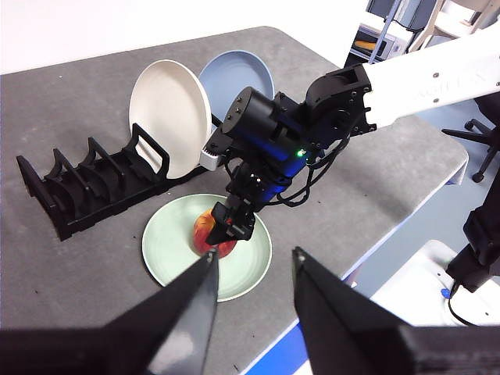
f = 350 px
Input: Estimate how far the apple at [205, 222] sits to the left or right of the gripper tips.
[a] right by 2.9 in
[b] left by 2.9 in
Output: b
Input: Forward distance along the gripper's axis, fingertips to the apple at [205, 222]?
[a] 26.0 in
[b] 14.3 in
Output: b
